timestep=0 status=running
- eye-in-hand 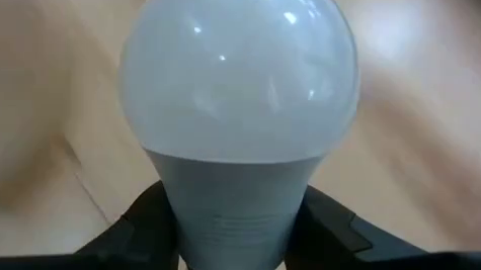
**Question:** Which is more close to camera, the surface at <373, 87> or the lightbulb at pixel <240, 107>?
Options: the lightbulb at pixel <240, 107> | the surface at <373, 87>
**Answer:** the lightbulb at pixel <240, 107>

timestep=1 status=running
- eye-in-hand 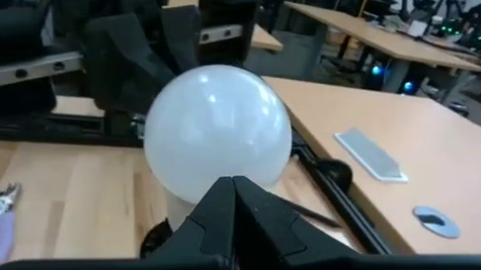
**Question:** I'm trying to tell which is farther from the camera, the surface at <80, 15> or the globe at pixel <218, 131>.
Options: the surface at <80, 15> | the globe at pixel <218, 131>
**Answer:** the surface at <80, 15>

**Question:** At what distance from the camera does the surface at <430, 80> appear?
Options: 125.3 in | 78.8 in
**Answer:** 125.3 in

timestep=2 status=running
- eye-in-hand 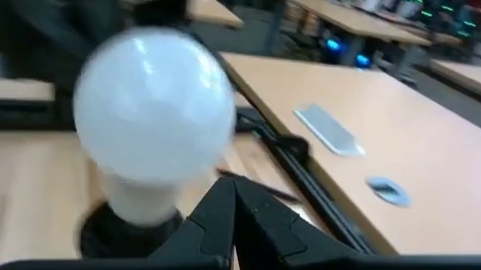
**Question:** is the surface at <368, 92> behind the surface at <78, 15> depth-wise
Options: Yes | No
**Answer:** Yes

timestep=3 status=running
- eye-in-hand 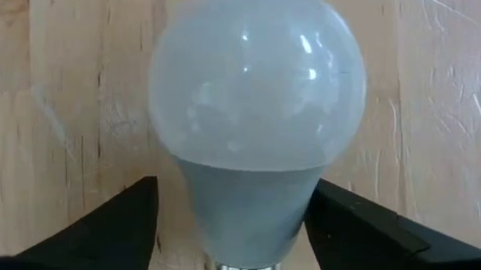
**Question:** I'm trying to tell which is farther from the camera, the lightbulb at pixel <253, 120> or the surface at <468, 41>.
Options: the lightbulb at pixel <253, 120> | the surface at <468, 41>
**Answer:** the surface at <468, 41>

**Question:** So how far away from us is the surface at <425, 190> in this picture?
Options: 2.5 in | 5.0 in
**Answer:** 5.0 in

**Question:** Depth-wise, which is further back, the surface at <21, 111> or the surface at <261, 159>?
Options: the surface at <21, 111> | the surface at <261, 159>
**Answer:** the surface at <21, 111>

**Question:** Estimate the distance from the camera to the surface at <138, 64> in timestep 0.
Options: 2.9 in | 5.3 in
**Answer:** 2.9 in

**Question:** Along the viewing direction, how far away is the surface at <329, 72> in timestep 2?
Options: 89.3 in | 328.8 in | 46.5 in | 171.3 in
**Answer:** 46.5 in

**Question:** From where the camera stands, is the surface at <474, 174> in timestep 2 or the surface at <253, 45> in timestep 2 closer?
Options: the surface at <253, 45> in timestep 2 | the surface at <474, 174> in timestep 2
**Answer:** the surface at <474, 174> in timestep 2

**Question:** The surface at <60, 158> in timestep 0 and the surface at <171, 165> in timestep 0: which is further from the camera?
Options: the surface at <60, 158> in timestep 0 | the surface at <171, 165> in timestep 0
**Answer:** the surface at <60, 158> in timestep 0

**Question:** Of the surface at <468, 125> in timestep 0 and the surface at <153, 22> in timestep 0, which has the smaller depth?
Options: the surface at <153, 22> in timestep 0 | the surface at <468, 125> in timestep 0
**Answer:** the surface at <153, 22> in timestep 0

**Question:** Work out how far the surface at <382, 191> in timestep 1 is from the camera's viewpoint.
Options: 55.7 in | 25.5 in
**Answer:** 25.5 in

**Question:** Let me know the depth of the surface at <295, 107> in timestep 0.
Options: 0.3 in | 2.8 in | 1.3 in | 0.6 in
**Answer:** 2.8 in

